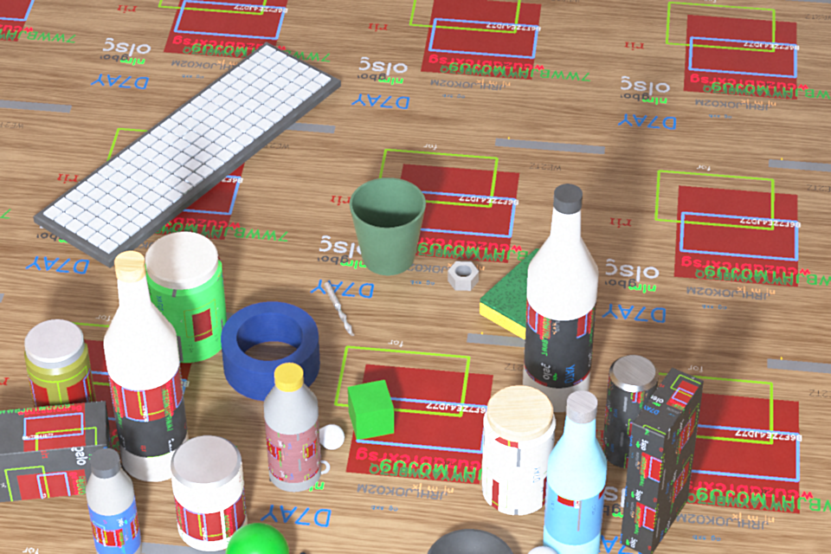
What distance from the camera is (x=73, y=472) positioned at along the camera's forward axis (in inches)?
91.50

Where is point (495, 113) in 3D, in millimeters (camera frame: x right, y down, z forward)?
(104, -212, 2801)

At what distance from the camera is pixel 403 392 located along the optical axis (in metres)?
2.457

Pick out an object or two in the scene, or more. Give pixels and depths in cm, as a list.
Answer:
- can [626, 403]: 229.7 cm
- nut [463, 270]: 258.5 cm

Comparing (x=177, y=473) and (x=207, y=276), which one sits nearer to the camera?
(x=177, y=473)

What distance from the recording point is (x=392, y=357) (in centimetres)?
249.6

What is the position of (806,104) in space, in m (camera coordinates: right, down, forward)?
(0.510, -0.225, 2.812)

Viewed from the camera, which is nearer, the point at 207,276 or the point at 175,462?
the point at 175,462

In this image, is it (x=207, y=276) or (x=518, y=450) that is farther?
(x=207, y=276)

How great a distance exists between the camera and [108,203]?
2.657m

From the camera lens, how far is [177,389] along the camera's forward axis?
2293mm

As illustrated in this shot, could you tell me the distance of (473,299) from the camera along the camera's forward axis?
256.1 cm

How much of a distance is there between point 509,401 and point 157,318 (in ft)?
1.237

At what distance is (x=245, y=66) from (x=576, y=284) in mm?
731

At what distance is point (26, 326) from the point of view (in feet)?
8.309

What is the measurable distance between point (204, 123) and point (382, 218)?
11.95 inches

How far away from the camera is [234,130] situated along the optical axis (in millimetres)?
2754

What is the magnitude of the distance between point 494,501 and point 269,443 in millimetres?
250
